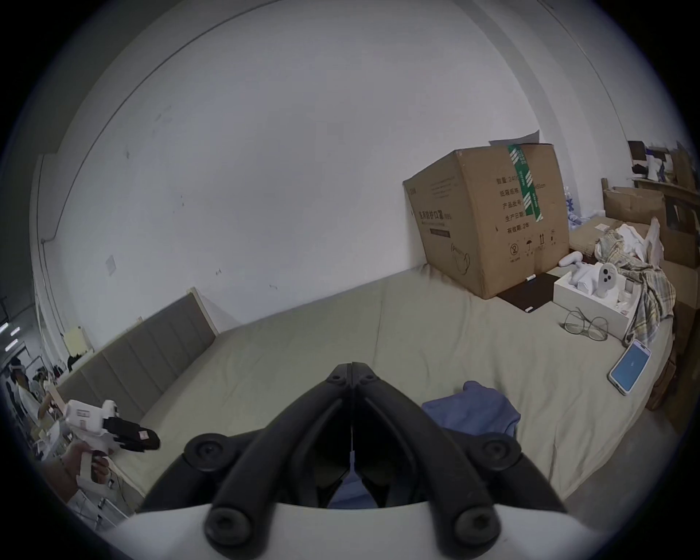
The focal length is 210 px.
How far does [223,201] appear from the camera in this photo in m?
1.058

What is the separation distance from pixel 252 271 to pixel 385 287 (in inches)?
31.29

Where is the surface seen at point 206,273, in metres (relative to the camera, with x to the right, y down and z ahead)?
(-0.961, -0.046, 1.176)

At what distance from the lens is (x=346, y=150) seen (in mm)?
1011

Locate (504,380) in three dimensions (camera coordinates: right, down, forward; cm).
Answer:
(31.7, 20.6, 31.6)

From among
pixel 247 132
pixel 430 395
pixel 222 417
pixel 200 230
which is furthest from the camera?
pixel 200 230

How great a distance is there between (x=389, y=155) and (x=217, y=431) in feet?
4.684

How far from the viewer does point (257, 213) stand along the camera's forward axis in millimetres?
1091

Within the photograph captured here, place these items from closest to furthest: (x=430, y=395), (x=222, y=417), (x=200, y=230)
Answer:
1. (x=430, y=395)
2. (x=222, y=417)
3. (x=200, y=230)

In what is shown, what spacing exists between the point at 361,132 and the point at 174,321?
1.548 m

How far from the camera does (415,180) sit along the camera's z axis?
0.899m

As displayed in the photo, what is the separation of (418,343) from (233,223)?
1.180m

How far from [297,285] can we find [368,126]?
103.5cm

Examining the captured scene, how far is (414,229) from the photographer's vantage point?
3.754 feet

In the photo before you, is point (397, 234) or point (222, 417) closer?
point (222, 417)

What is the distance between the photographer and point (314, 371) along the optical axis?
580 millimetres

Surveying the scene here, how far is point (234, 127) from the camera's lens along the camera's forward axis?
92.9cm

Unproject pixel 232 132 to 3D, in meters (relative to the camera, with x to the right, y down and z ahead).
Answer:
(-0.735, -0.920, 0.938)

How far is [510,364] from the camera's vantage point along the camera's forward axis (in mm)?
341

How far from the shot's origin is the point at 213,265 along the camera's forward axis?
1.163 m

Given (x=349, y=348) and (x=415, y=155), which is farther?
(x=415, y=155)

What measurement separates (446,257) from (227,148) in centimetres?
139.4

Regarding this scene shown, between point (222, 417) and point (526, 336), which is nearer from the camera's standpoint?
point (526, 336)
